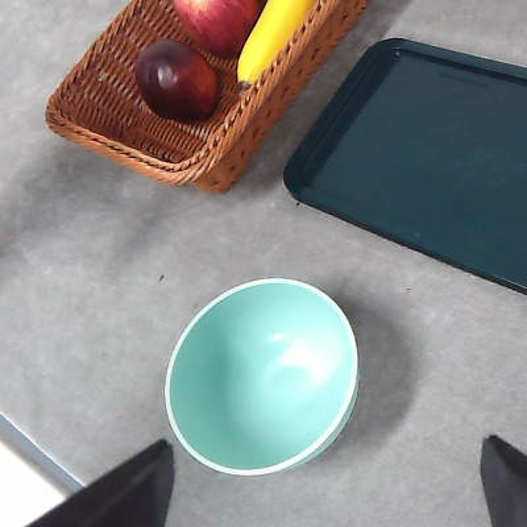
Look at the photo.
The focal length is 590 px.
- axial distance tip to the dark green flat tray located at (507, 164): 318 mm.
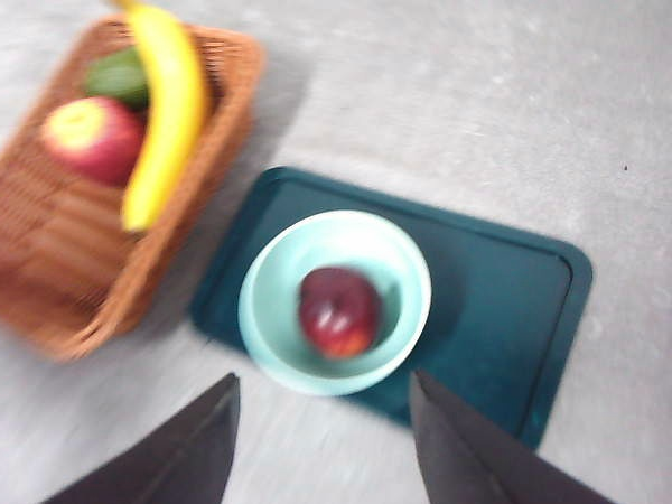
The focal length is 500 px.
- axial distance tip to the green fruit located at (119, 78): 353 mm.
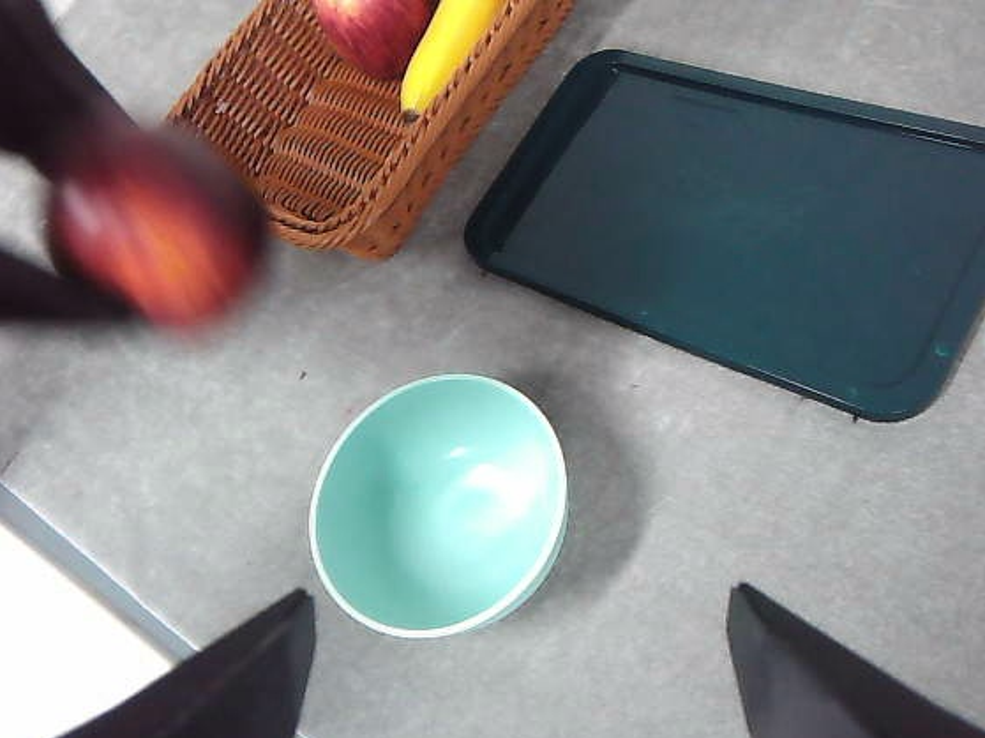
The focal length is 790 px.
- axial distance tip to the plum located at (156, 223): 86 mm.
